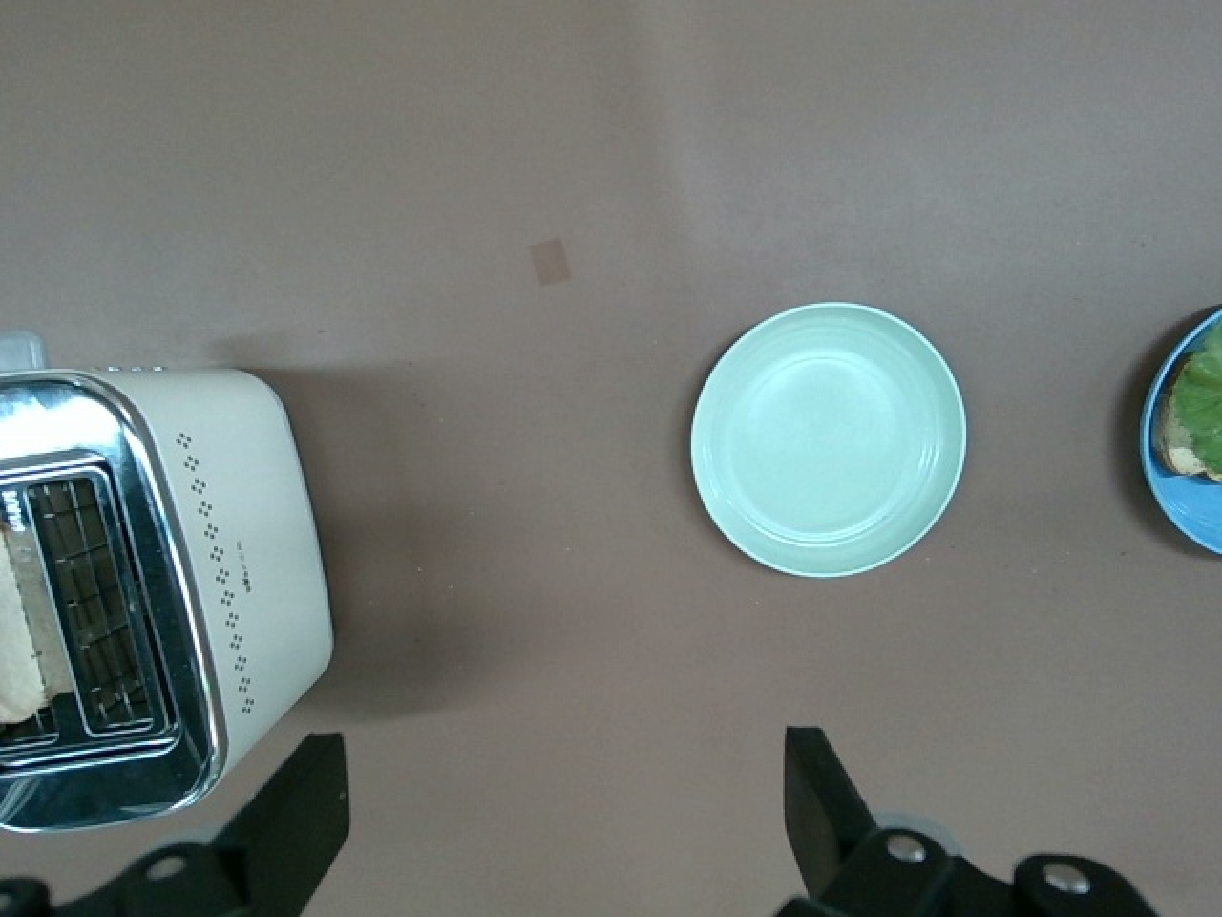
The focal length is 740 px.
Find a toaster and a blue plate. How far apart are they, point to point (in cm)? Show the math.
Toaster: at (230, 574), depth ≈ 42.7 cm
Blue plate: at (1169, 488), depth ≈ 54.9 cm
Offset across the image ≈ 64.0 cm
Depth offset = 54.9 - 42.7 = 12.2 cm
Total distance = √(offset across the image² + depth offset²) = √(64.0² + 12.2²) = 65.2 cm
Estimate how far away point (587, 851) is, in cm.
60.6
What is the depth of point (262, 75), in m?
0.52
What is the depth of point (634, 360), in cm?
54.9
